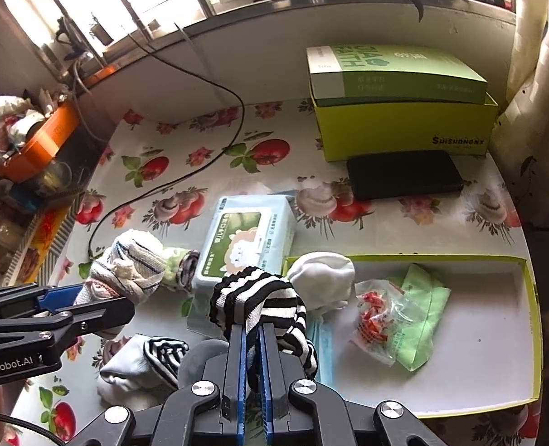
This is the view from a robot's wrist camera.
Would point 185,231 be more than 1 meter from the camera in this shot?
Nope.
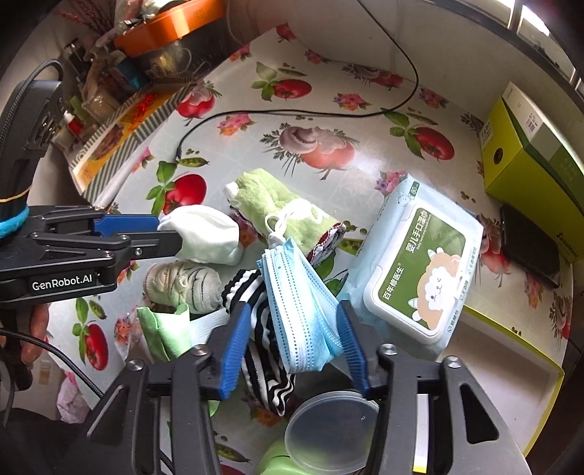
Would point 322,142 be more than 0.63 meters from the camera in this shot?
Nope.
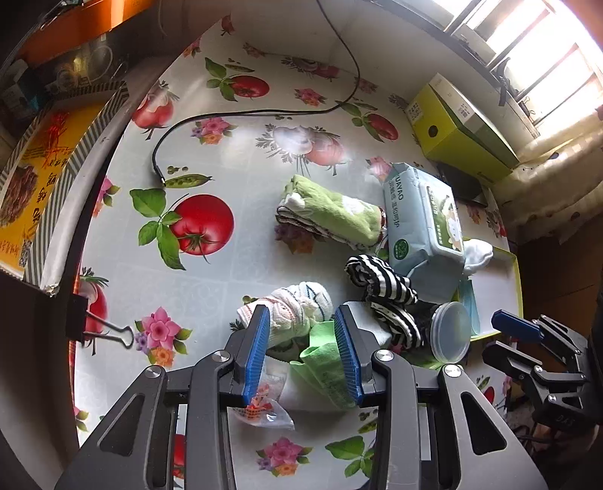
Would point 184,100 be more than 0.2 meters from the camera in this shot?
Yep.
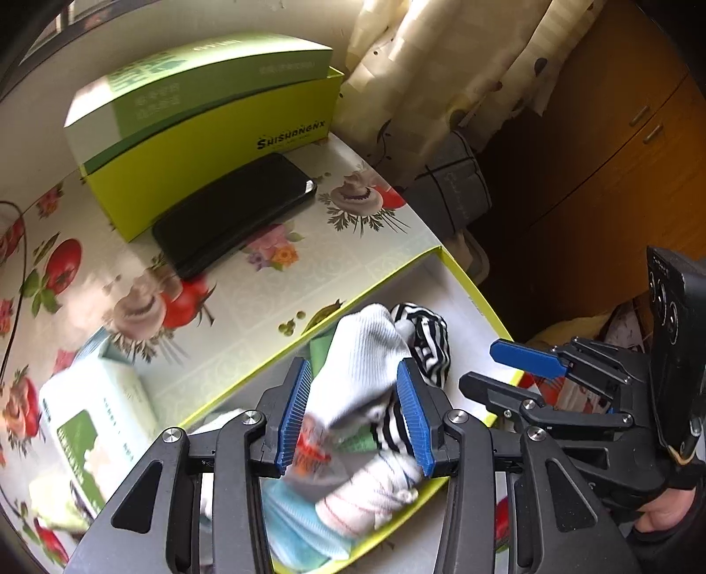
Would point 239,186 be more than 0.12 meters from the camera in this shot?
Yep.
